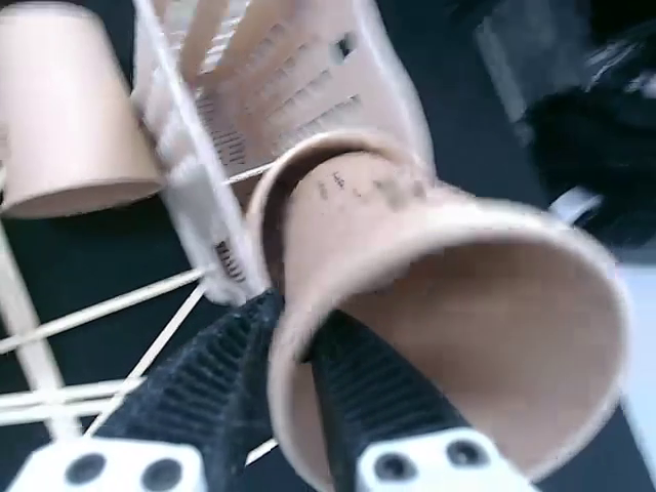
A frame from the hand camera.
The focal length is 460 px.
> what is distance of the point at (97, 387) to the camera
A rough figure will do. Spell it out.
eleven inches
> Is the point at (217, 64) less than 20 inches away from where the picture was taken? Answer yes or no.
yes
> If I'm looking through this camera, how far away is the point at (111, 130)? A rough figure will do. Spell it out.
eight inches
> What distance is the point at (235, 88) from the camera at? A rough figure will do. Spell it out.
eleven inches
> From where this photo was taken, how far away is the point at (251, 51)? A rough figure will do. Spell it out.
ten inches
